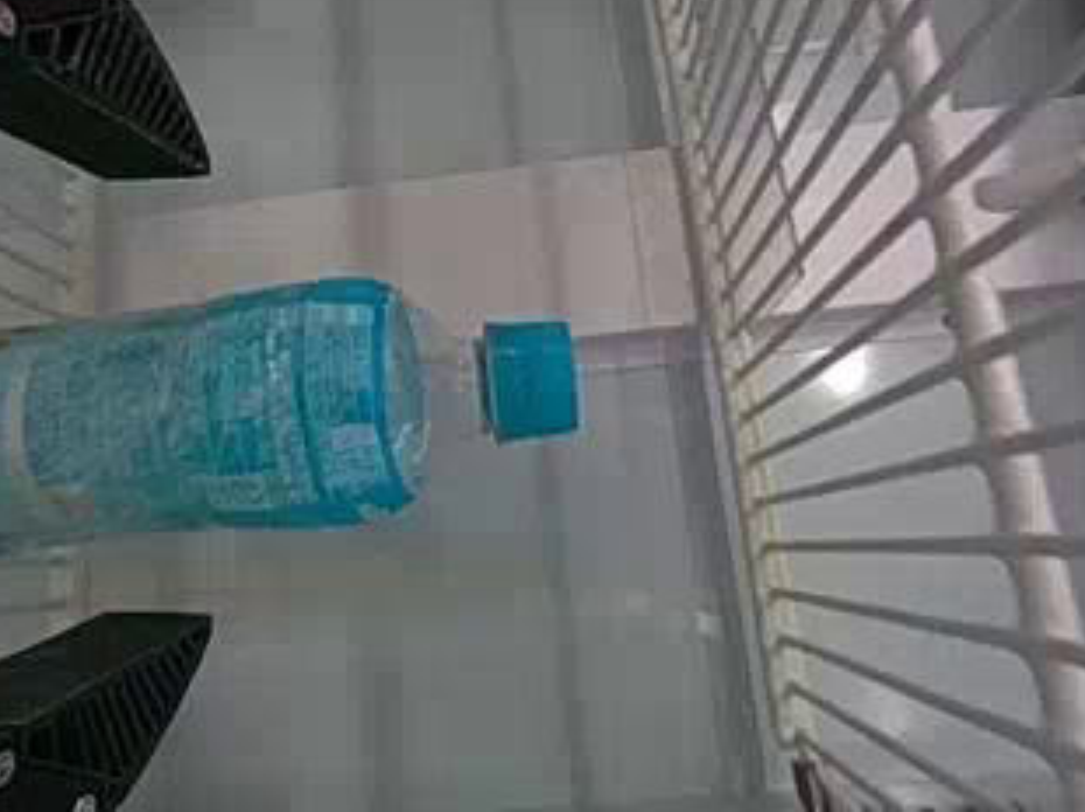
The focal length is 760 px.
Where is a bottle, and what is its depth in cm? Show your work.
Pixel: (253, 411)
Endpoints: (200, 305), (218, 525)
Size in the image = √((218 - 200)² + (525 - 305)²) = 221 px
Actual size ≈ 5.5 cm
Depth = focal length × actual size / size in the image = 760 × 5.5 / 221 = 18.9 cm
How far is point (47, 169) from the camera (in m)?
0.330
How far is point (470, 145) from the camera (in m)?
0.368
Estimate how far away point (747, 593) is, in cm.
31.4
